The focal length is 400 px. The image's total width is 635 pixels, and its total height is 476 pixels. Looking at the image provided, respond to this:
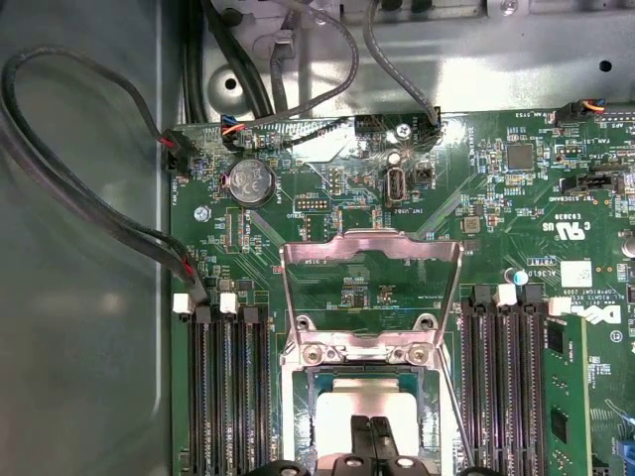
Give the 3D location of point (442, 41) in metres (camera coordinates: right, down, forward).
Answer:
(0.062, -0.100, 0.194)

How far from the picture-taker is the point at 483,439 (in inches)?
6.68

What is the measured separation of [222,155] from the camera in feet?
0.61

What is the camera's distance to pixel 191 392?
0.587 feet

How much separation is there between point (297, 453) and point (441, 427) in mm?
65

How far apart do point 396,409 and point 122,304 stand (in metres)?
0.12

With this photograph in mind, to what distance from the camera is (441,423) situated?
0.561 feet

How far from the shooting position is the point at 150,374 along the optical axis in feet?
0.56

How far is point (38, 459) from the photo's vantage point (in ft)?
0.36

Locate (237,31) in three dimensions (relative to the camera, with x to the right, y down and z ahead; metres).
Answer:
(-0.042, -0.111, 0.207)

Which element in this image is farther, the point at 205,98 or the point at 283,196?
the point at 205,98

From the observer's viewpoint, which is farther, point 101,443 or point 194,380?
point 194,380

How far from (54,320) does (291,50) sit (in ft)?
0.53

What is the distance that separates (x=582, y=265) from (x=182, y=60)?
0.712 ft

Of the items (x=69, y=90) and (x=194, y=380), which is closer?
(x=69, y=90)

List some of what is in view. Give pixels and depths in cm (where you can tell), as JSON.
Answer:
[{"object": "green memory card", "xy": [563, 398], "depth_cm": 15.2}, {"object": "cpu cover", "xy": [371, 240]}, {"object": "thin locking lever", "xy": [452, 398], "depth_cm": 17.1}]

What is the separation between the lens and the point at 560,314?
0.15 m

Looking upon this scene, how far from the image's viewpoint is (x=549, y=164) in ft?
0.57
